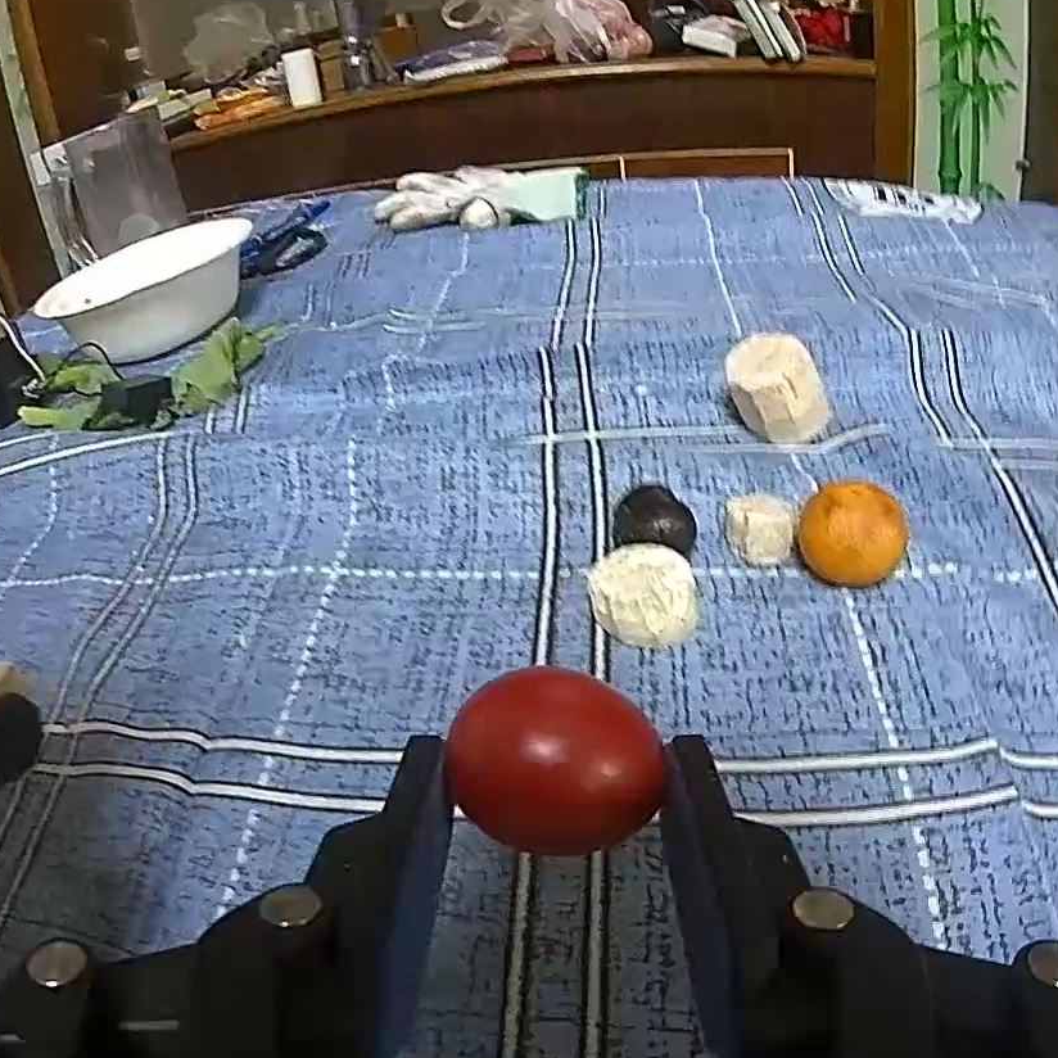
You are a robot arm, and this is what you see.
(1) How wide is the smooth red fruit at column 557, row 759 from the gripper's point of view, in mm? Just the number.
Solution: 31
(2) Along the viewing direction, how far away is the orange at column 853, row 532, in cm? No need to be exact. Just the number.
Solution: 20
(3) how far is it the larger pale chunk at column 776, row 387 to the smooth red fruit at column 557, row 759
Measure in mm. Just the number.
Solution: 196
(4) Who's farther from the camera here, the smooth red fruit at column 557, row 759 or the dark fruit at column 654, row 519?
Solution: dark fruit
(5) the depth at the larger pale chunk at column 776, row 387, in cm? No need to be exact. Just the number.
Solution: 26
